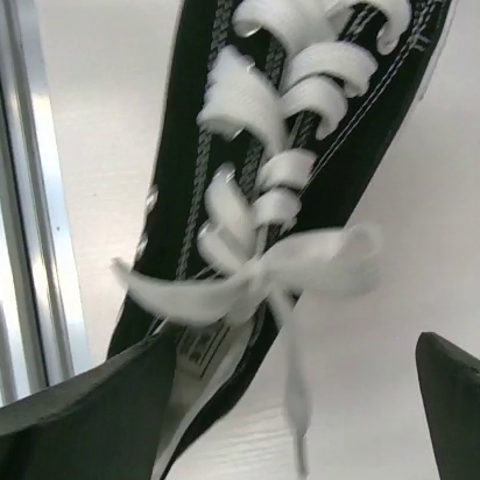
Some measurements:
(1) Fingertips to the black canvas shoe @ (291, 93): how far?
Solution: 7.6 cm.
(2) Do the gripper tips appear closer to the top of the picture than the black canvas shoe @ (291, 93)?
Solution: No.
